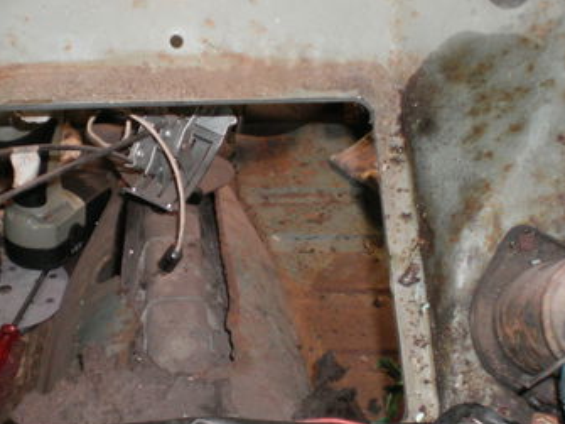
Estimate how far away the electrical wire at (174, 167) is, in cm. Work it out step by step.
Opposite edges: (139, 115), (172, 272)
Physical size ≈ 11.3 cm
Size in pixels = √((172 − 139)² + (272 − 115)²) = 160 px
Focal length ≈ 1120 px
Distance = focal length × physical size / size in pixels = 1120 × 11.3 / 160 = 79.1 cm
